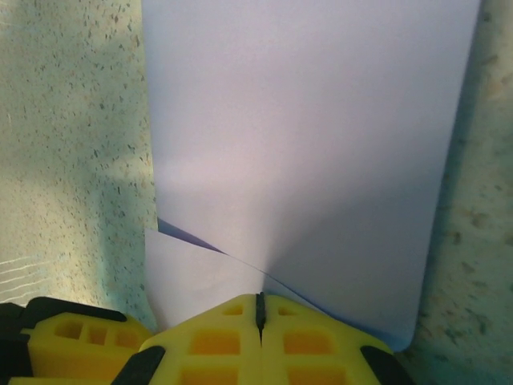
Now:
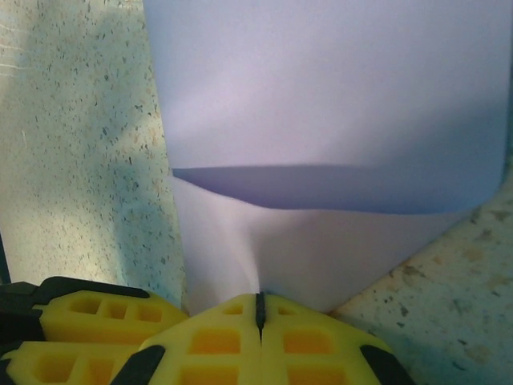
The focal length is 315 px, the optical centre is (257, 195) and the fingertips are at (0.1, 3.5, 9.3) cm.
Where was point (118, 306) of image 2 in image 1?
[98, 331]
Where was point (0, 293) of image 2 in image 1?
out of view
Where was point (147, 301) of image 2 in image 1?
[125, 324]
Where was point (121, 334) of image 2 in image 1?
[101, 361]
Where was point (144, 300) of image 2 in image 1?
[122, 324]
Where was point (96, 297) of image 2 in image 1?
[78, 321]
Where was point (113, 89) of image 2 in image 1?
[107, 120]
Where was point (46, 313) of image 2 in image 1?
[33, 338]
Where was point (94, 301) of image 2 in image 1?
[77, 324]
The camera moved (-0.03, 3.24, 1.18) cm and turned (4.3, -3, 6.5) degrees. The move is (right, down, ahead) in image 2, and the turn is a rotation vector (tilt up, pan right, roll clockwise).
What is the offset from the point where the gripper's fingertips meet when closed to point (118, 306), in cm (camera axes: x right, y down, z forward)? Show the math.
Match in image 1: (98, 331)
Lens distortion: small
Corrected for the turn = (98, 331) rotated by (-4.3, 3, -6.5) degrees = (130, 373)
Disparity in y = 373 - 306 = 67 px
Pixels from centre = 373 - 195 = 178 px
Depth = (focal length * move down - pixels from centre * move ahead) / disparity = (315 * 3.24 - 178 * 1.18) / 67 = (1020.6 - 210.04) / 67 = 810.56 / 67 = 12.1 cm
Right of the camera = (x - centre x) * depth / focal length = (118 - 257) * 12.1 / 315 = -5.3 cm
Down from the camera = (y - centre y) * depth / focal length = (306 - 195) * 12.1 / 315 = 4.3 cm
Offset = (right, down, depth) - fingertips = (-5.3, 4.3, 12.1) - (0.1, 3.5, 9.3) = (-5.4, 0.8, 2.8) cm
Would closing now pinch that exact spot? no
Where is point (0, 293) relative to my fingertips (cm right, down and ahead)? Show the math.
Match in image 1: out of view, so can't triangulate
Depth by eye ≈ 10.7 cm
Right of the camera ≈ -8.9 cm
Down from the camera ≈ 3.4 cm
Offset = (right, down, depth) - fingertips = (-8.9, 3.4, 10.7) - (0.1, 3.5, 9.3) = (-9.0, -0.1, 1.4) cm
Would closing now pinch that exact spot? no
